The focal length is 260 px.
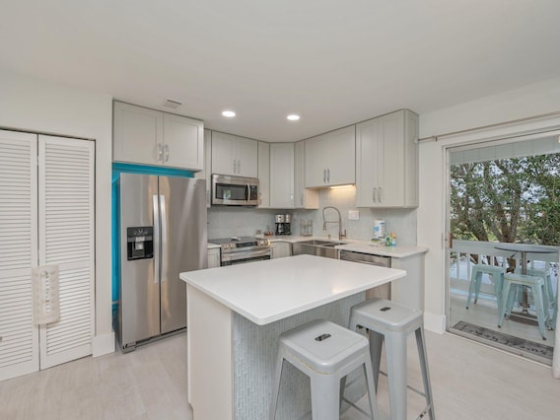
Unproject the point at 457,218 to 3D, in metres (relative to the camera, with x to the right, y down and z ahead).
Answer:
(2.02, 0.09, 2.97)

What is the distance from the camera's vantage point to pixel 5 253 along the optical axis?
213cm

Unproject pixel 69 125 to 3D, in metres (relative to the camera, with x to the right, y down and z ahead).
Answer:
(-1.87, -0.75, 2.38)

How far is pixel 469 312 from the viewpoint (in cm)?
312

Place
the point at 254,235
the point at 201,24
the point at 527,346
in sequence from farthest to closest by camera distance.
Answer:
the point at 254,235 → the point at 527,346 → the point at 201,24

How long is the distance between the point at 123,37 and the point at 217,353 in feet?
6.67

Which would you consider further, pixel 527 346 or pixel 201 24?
pixel 527 346

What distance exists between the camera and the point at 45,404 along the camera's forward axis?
1.86 metres

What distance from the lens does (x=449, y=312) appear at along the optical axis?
9.67 feet

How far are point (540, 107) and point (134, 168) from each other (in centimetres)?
410

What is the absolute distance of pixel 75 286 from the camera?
2.41 meters

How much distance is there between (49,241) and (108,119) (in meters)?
1.21

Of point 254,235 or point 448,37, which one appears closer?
point 448,37

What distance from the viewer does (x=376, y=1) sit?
1.44 meters

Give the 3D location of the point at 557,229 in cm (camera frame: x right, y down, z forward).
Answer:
(249, 17, 234)

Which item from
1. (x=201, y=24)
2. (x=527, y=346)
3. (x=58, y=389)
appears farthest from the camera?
(x=527, y=346)

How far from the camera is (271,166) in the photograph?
4.31 m

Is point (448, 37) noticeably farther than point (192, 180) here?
No

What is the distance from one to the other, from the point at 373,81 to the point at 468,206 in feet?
5.82

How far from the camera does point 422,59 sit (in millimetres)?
1975

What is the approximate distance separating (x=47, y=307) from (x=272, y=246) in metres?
2.46

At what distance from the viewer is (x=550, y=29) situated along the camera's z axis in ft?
5.36

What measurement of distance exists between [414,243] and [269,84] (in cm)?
243
